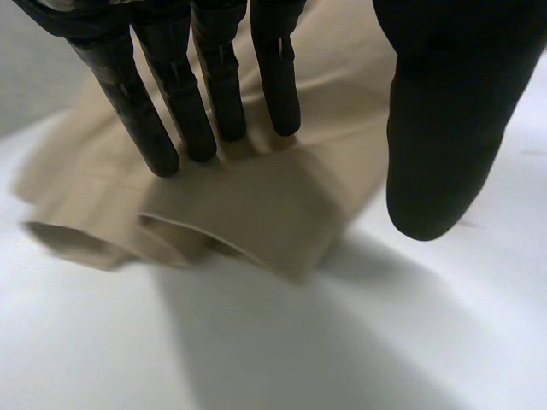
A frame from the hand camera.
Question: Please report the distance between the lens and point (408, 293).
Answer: 27.4 centimeters

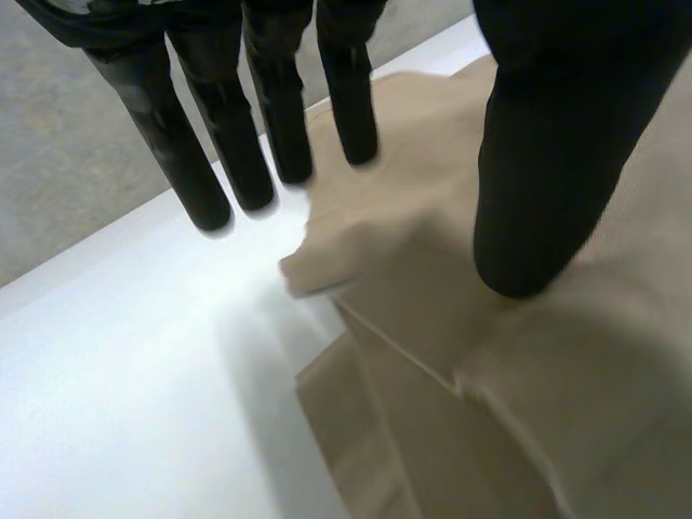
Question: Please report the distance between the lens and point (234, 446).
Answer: 19.2 centimeters

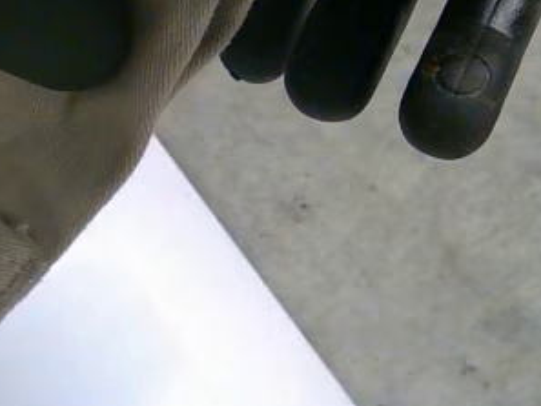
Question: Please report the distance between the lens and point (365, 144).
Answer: 64.9 centimeters

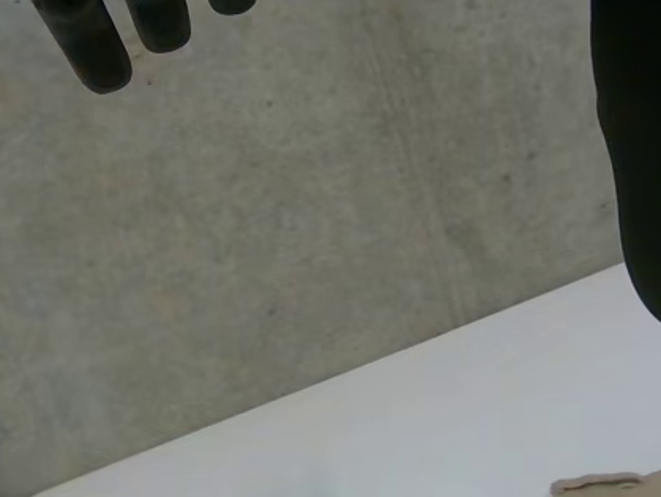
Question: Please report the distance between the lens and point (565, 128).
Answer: 72.2 centimeters

